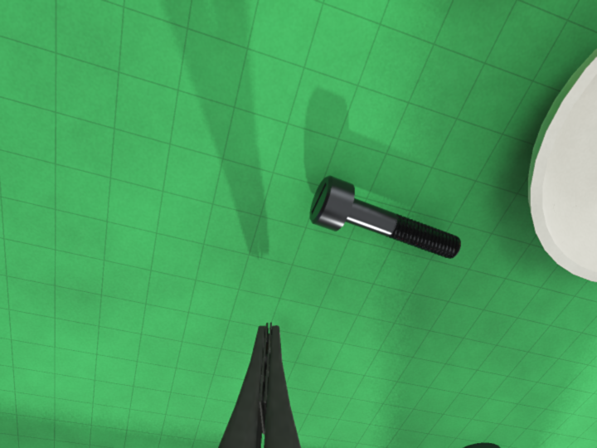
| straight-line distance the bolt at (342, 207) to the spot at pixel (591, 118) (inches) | 3.0 |
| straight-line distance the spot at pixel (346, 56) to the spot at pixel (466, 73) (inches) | 1.3 |
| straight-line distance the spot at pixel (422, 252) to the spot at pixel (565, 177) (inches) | 1.9 |
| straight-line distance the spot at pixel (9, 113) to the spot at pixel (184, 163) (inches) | 1.9 |
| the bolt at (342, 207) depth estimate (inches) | 4.0 |
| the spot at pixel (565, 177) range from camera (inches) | 4.4 |
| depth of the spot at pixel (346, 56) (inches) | 3.8 |
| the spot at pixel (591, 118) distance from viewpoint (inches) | 4.1 |
